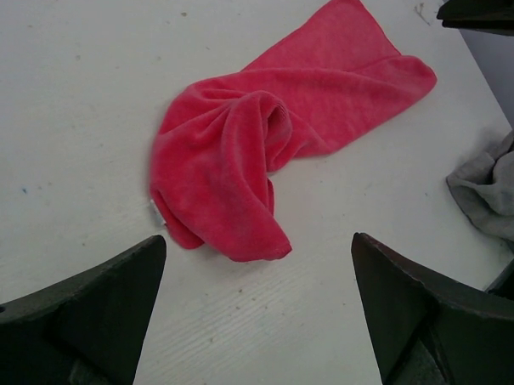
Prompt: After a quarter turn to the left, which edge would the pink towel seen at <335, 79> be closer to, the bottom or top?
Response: top

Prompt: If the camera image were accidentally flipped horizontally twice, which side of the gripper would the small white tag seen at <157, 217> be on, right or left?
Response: left

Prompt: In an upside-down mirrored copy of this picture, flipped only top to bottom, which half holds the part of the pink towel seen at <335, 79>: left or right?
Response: right

